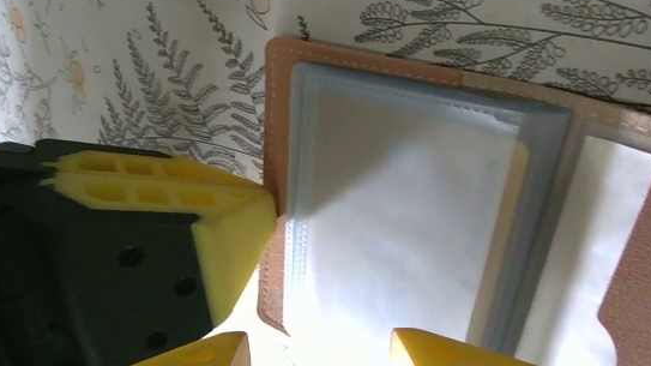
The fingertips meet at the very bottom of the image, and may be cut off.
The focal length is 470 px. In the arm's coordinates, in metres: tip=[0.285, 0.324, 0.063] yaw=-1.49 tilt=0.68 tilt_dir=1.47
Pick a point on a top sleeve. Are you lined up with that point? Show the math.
Top sleeve: at (408, 233)
Spot straight below the gripper: (405, 277)
Offset right in the picture ≈ 0.000 m
Offset up in the picture ≈ 0.013 m
Picture right, in the arm's axes = (cos(yaw), sin(yaw)) = (cos(-1.49), sin(-1.49)) = (0.081, -0.997)
Picture up, in the arm's axes = (-sin(yaw), cos(yaw)) = (0.997, 0.081)
Move = offset right × picture right + offset up × picture up = 0.000 × (0.081, -0.997) + 0.013 × (0.997, 0.081) = (0.013, 0.001) m
New position = tip + move = (0.285, 0.324) + (0.013, 0.001) = (0.298, 0.325) m
Length of the move = √(0.013² + 0.001²) = 0.013 m
Lined up (within 0.02 m)? 0.013 < 0.02, so yes
